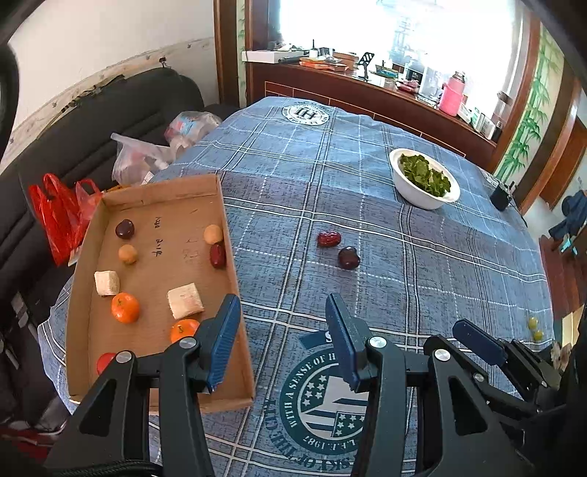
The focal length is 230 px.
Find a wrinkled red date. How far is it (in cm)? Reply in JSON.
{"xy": [327, 239], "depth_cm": 28.3}
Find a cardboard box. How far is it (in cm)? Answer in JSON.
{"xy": [170, 214], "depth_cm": 30.5}
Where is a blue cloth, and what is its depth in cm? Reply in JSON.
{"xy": [465, 259], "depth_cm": 28.8}
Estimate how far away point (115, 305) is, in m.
0.185
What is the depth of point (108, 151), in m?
0.732
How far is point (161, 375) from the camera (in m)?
0.056
